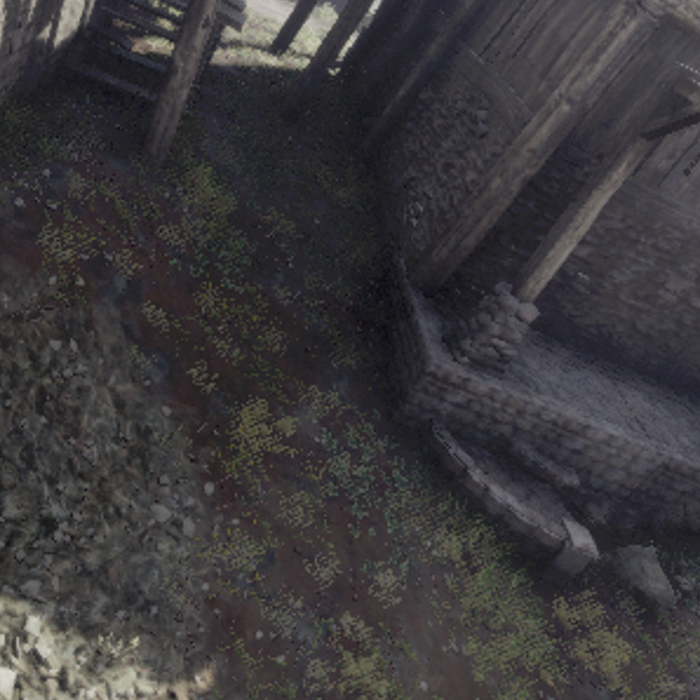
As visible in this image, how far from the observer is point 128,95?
12.4 m

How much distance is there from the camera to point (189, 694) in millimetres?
7618

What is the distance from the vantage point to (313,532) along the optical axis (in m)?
9.70

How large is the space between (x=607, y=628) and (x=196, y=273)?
715cm

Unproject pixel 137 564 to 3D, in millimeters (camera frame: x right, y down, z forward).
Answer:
(-2313, 2268, 8077)

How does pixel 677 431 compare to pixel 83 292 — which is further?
pixel 677 431

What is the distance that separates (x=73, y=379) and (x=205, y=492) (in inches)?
81.9

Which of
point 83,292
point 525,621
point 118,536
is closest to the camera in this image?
point 118,536

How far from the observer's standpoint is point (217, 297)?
36.5 ft

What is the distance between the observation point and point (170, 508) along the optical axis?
872cm

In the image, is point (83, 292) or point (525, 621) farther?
point (525, 621)

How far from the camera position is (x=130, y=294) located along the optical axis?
9.57 meters

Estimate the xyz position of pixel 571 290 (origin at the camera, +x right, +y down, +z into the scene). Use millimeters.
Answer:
(3650, -1116, 13706)

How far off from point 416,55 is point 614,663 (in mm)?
12228

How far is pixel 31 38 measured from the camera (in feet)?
30.5

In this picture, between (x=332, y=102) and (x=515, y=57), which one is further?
(x=332, y=102)

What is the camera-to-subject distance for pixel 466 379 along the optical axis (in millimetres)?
11322

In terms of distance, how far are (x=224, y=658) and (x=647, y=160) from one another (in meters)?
9.39

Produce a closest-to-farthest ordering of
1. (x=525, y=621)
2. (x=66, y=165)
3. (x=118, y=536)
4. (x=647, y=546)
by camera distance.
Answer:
(x=118, y=536) < (x=66, y=165) < (x=525, y=621) < (x=647, y=546)

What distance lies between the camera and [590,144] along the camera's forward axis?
1206 centimetres

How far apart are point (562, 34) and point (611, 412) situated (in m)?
5.99

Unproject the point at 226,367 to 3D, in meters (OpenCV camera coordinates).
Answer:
(-1.77, 0.22, 10.50)

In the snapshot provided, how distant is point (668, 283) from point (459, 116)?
4.51m
